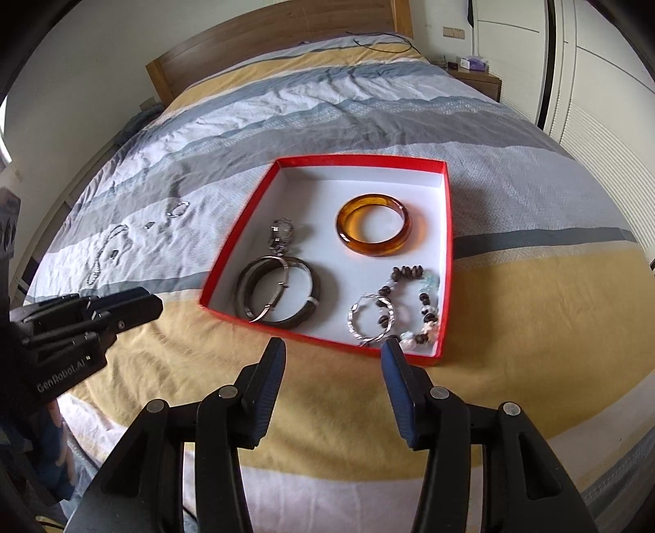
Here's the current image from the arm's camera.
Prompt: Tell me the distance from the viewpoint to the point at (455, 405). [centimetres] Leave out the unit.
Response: 6.7

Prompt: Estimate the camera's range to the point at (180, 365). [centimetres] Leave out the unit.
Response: 20.3

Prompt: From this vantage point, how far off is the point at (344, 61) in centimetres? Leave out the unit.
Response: 89.1

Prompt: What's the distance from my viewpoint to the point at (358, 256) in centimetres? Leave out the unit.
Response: 23.7

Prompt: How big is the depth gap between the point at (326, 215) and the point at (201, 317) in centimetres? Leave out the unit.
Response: 3.9

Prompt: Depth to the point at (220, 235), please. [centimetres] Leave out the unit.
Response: 28.7

